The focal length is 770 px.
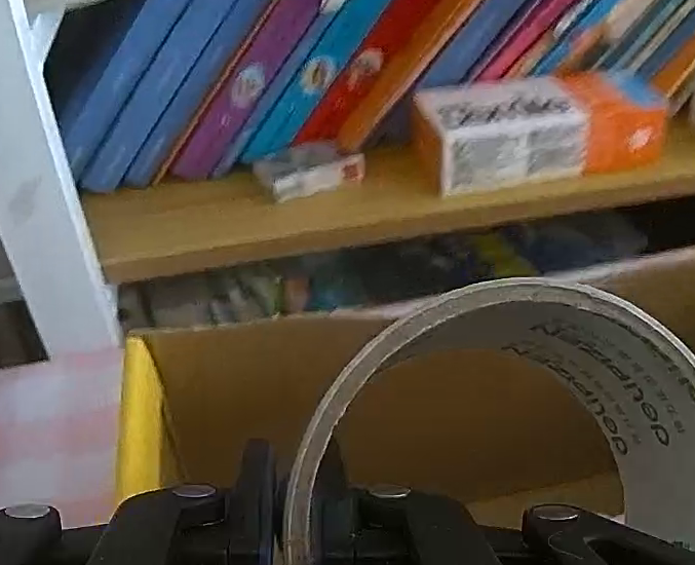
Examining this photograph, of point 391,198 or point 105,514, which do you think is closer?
point 105,514

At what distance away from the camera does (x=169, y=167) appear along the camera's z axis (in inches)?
17.27

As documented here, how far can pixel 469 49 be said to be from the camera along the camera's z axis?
0.430 m

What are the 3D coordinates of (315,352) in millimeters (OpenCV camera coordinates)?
(-10, 22, 240)

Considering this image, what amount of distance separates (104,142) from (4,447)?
0.593 ft

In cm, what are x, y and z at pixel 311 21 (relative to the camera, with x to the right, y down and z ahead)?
(-1.8, -14.1, 39.9)

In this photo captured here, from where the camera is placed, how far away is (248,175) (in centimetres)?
44.4

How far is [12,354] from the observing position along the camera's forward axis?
425 millimetres

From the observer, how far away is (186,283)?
461mm

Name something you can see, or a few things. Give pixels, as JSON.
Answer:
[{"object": "tape", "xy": [534, 372]}]

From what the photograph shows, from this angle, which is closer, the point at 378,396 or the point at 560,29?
the point at 378,396

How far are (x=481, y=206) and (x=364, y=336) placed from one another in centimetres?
19.6

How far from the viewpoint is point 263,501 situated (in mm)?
106

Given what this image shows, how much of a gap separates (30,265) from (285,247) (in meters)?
0.133

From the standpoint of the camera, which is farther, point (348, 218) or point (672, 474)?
point (348, 218)

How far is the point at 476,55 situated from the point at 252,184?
152 mm

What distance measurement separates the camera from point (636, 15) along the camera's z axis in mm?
438

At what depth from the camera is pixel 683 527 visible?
130mm
